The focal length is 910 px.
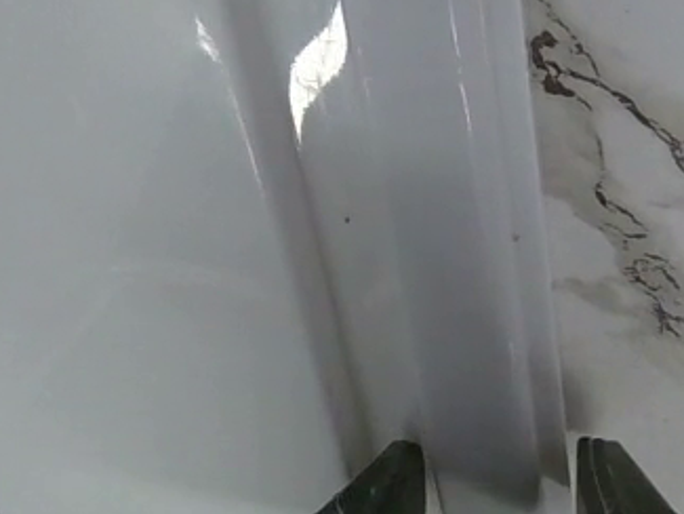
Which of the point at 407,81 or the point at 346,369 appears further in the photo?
the point at 346,369

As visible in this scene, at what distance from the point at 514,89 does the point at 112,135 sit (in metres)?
0.058

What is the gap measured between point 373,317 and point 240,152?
0.032 m

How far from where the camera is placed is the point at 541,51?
4.92 inches

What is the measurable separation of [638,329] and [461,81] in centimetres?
4.8

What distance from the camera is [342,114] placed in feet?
0.441

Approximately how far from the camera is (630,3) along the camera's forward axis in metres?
0.120

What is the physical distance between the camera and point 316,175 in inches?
5.48

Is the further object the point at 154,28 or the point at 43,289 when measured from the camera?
the point at 43,289

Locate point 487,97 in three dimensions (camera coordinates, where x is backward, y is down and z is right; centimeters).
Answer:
(-12.9, -2.2, 2.1)

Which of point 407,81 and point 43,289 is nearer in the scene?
point 407,81

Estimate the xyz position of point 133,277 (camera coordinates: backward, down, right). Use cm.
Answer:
(-15.2, 0.4, -3.1)

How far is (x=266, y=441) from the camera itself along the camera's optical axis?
162 mm

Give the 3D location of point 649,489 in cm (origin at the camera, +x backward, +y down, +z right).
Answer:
(-11.0, 3.0, 3.9)

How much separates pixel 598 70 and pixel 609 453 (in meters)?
0.054

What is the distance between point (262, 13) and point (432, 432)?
72 mm

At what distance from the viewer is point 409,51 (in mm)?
129

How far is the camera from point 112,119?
141mm

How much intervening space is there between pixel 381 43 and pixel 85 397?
3.12 inches

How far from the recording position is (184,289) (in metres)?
0.152

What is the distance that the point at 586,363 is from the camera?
0.144 meters
